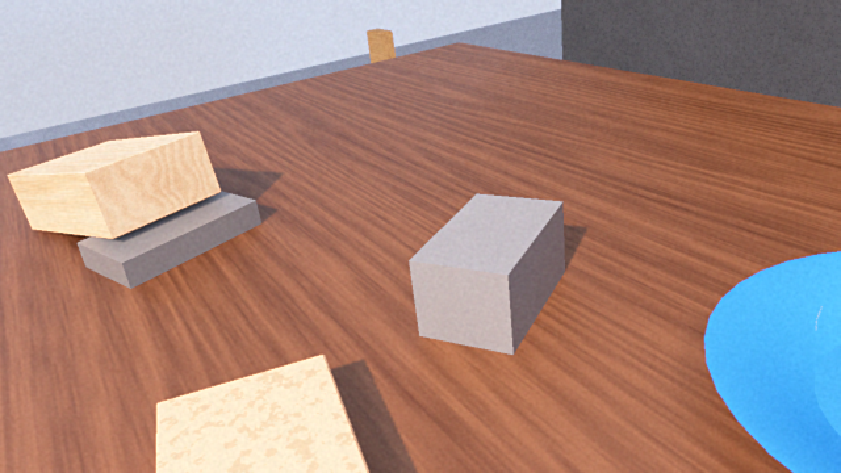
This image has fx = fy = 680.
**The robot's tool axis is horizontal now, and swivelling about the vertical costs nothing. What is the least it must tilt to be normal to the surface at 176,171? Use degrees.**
9

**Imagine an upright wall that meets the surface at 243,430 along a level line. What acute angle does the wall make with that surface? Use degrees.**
90

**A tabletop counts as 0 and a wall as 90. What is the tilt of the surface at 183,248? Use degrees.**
90

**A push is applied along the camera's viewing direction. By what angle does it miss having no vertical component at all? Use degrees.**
26

